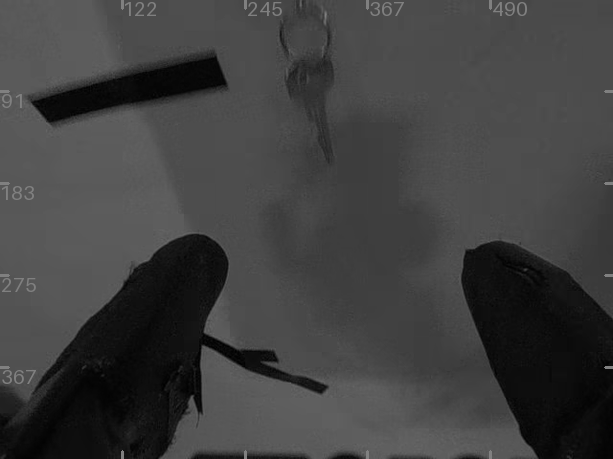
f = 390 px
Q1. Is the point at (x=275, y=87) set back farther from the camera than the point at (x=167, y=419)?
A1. yes

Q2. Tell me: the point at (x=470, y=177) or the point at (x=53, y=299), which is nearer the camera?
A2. The nearer one is the point at (x=470, y=177).

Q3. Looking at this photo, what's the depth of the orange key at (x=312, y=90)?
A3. It's about 0.183 m away.

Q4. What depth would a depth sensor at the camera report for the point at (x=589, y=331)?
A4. It's 0.062 m away.

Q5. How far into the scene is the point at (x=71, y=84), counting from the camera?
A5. Maybe 0.205 m.

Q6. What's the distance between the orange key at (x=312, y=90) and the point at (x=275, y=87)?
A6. They're about 0.019 m apart.

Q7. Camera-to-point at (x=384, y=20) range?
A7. The point at (x=384, y=20) sits about 0.168 m away.

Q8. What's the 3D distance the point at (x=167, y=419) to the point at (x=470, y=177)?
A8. 0.186 m or so.

